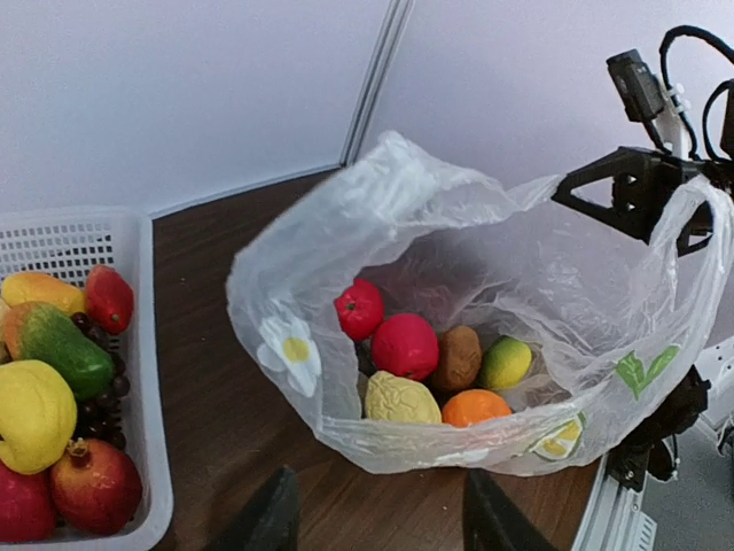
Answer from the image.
the red round fruit at pixel (404, 344) approach-axis distance ahead of gripper: 0.268m
the brown kiwi at pixel (459, 356) left/right from fingers: 0.084m to the right
the yellow-green lime at pixel (506, 362) fingertip range: 0.338m
the pale yellow knobbly fruit at pixel (401, 400) ahead of fingertips along the approach axis: 0.208m
the red pomegranate at pixel (359, 308) sideways distance from gripper: 0.022m to the left
the avocado at pixel (57, 344) lateral side vs the fingertips: left
the red pomegranate at pixel (359, 308) distance along gripper axis: 0.294m
L/R offset from the fingertips to the mango at pixel (40, 287): 0.348m to the left
